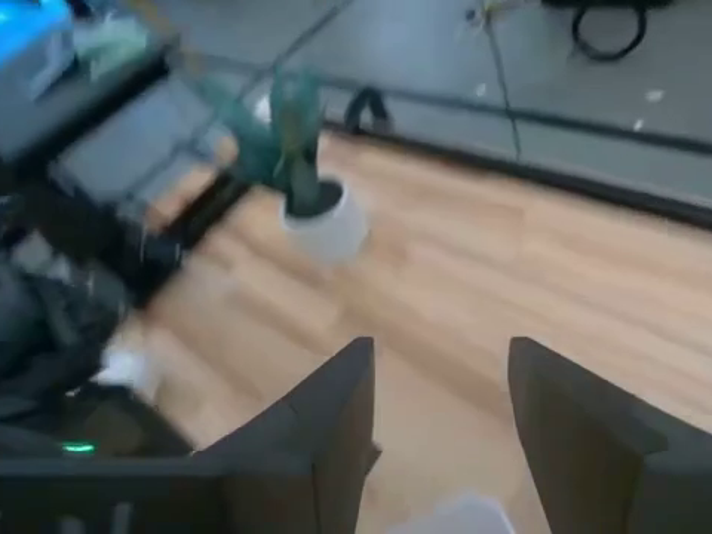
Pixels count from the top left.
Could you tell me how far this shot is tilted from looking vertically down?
~44°
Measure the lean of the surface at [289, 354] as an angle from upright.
~90°
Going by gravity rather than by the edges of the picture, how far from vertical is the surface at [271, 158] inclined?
~13°
